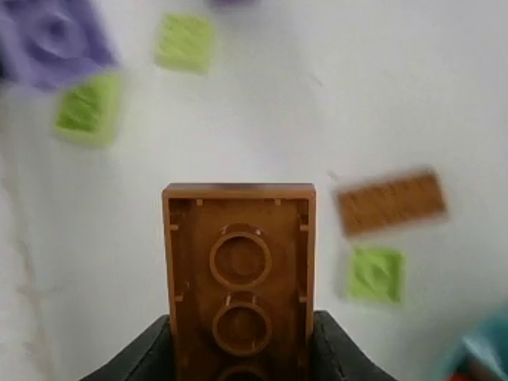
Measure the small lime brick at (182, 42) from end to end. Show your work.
Actual size ≈ 3.5 cm
Edges: (159, 38), (212, 48)
Size in pixels = √((212 − 159)² + (48 − 38)²) = 54 px
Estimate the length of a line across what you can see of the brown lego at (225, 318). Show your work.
Actual size ≈ 3.1 cm
Edges: (172, 318), (312, 318)
Size in pixels = 312 − 172 = 140 px
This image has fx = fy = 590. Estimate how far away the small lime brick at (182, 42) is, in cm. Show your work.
Depth = focal length × actual size / size in pixels = 590 × 3.5 / 54 = 38.2 cm
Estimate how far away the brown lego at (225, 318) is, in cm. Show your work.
Depth = focal length × actual size / size in pixels = 590 × 3.1 / 140 = 13.1 cm
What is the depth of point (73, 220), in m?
0.381
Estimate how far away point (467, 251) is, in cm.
35.2
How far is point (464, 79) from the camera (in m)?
0.373
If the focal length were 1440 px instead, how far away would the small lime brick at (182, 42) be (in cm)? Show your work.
Depth = focal length × actual size / size in pixels = 1440 × 3.5 / 54 = 93.3 cm
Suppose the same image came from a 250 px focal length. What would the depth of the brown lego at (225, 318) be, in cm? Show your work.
Depth = focal length × actual size / size in pixels = 250 × 3.1 / 140 = 5.5 cm
